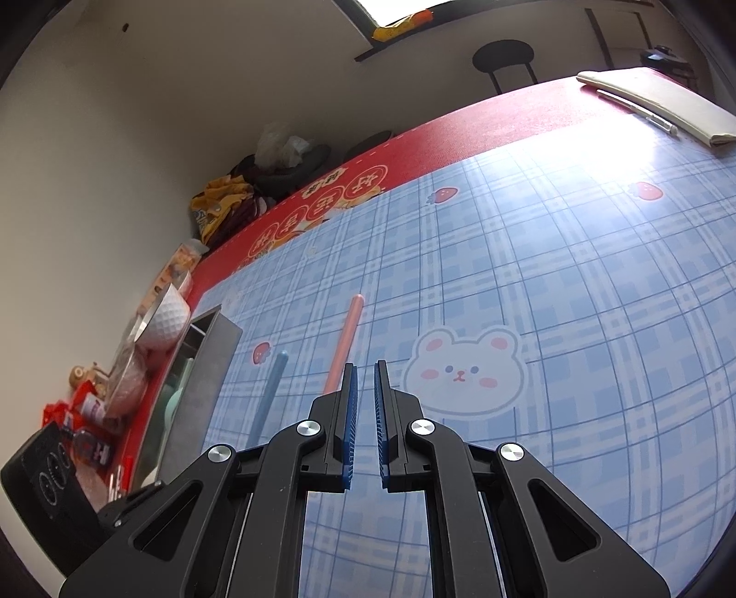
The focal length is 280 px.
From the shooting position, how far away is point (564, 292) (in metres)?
0.123

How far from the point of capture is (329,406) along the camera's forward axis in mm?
91

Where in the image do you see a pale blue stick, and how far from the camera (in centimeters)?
(269, 391), 21.3 centimeters

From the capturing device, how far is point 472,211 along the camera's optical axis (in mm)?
203

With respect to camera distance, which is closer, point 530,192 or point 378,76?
point 530,192

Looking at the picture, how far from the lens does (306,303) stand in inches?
10.19

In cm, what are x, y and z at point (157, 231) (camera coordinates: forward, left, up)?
(81.0, 74.8, 27.1)

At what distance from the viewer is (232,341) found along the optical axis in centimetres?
28.9

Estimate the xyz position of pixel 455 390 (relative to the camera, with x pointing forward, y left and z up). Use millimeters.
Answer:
(132, -46, -42)

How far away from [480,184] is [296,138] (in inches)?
36.58

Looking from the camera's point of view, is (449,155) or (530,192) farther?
(449,155)

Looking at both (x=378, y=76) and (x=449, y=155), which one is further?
(x=378, y=76)

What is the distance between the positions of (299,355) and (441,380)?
4.72 inches

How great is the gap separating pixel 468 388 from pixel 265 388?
0.163 metres

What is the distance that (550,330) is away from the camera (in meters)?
0.118

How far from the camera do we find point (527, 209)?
17.1 cm

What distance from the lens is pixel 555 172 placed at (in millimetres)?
172

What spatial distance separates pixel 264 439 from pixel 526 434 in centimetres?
17.2
